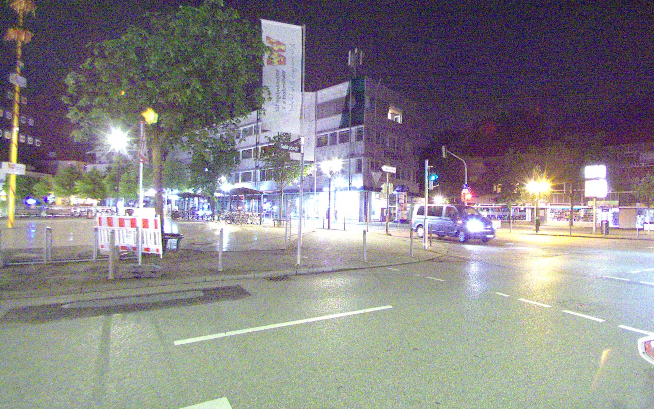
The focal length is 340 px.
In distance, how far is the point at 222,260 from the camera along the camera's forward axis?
335 inches

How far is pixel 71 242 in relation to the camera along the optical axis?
11231 mm

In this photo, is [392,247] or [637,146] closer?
[392,247]

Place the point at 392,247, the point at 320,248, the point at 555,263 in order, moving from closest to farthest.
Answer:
the point at 555,263
the point at 320,248
the point at 392,247

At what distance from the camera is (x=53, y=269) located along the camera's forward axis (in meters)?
6.90

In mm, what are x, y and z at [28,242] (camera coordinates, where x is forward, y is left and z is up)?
(10929, 9814, -1111)

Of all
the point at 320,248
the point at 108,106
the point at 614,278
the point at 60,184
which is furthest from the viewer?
the point at 60,184

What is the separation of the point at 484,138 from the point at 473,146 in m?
4.59

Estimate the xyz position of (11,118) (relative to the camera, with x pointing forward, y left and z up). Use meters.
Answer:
(18.24, 17.28, 4.61)

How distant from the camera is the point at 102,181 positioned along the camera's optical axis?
2420 inches

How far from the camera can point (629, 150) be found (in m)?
42.0

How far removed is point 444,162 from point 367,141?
20.2m

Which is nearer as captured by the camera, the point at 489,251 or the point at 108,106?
the point at 108,106

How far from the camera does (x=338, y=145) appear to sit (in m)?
40.3

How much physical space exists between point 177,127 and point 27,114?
15.9 meters

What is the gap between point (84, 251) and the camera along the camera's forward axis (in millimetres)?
8844

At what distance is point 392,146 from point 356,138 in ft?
15.7

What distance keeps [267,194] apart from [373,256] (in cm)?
4393

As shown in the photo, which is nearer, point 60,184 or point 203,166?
point 203,166

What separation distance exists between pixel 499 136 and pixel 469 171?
905 inches

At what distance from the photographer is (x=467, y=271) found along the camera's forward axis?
8.12 meters

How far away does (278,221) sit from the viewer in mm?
22972

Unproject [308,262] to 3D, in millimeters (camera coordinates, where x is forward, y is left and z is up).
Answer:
(8378, 539, -1343)
